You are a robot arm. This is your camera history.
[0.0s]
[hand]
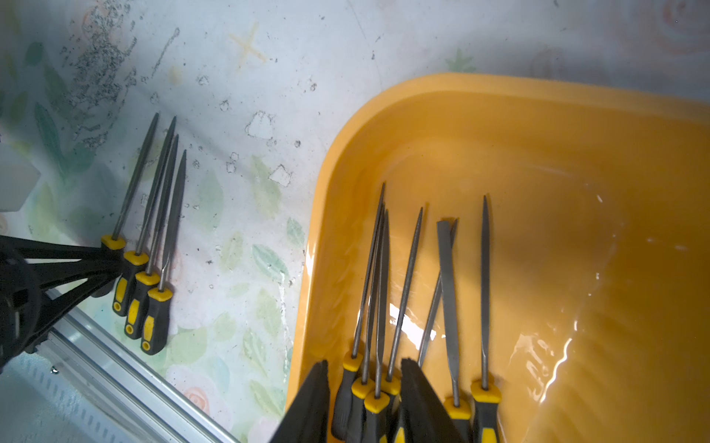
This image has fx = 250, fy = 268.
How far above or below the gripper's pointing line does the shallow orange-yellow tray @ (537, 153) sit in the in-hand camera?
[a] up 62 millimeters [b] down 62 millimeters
a
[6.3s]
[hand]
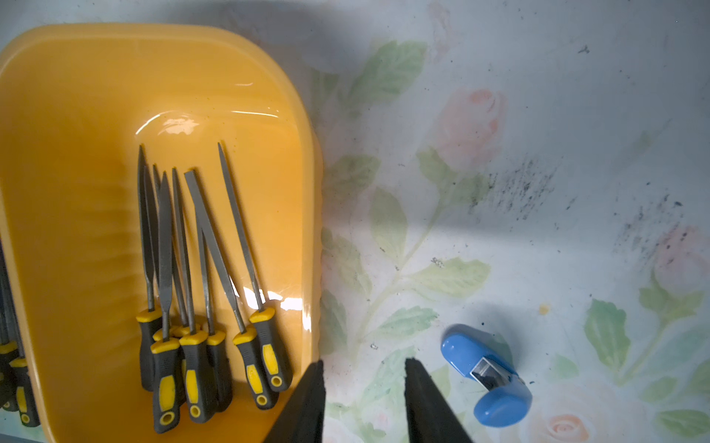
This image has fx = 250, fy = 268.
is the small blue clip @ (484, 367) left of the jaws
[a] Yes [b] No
b
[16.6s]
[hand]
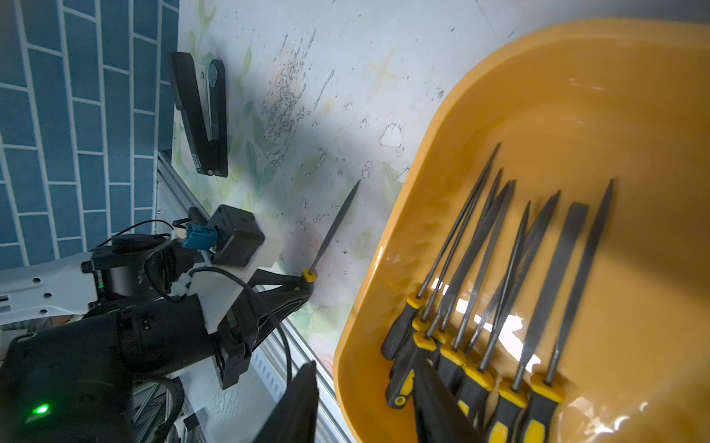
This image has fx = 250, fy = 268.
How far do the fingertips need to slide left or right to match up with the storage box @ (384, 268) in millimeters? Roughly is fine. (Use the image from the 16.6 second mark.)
Right 16 millimeters.
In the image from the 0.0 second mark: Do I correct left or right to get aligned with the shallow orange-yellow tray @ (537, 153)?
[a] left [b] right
b
